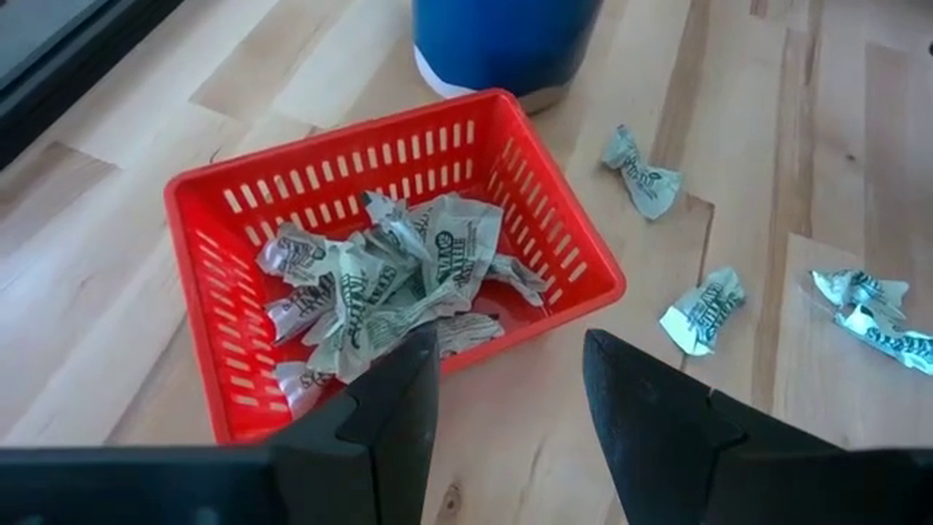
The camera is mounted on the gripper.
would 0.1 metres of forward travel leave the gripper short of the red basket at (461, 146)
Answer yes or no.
yes
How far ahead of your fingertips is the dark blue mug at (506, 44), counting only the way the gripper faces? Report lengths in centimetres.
16.3
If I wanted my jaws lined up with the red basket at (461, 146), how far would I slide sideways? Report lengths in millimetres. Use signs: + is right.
-15
